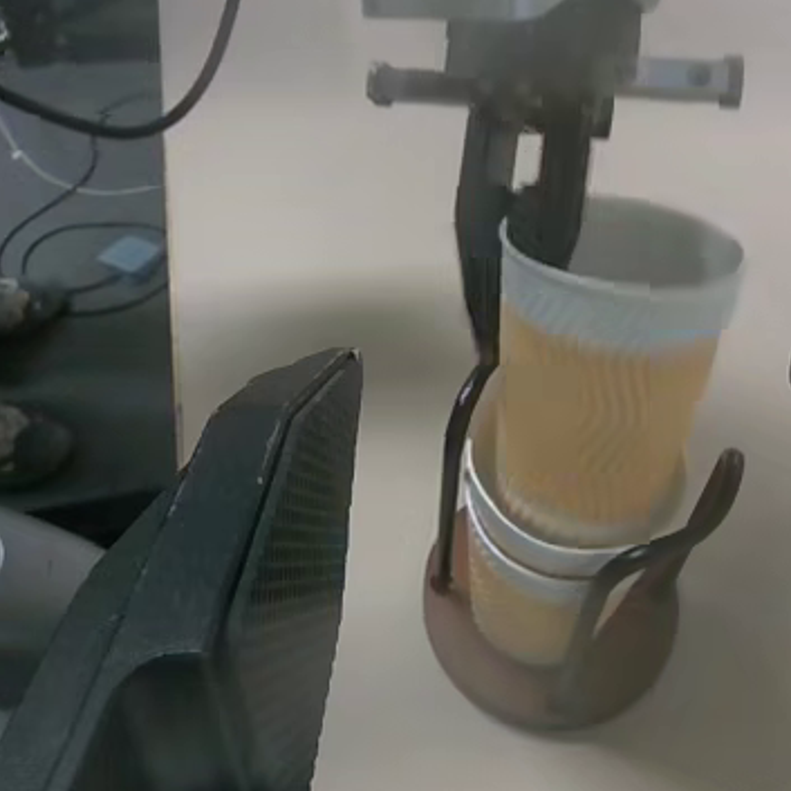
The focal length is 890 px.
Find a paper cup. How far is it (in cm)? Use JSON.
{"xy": [608, 339], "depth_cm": 21.8}
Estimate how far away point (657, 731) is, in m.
0.318
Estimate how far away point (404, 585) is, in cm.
34.7
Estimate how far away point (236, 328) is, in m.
0.428
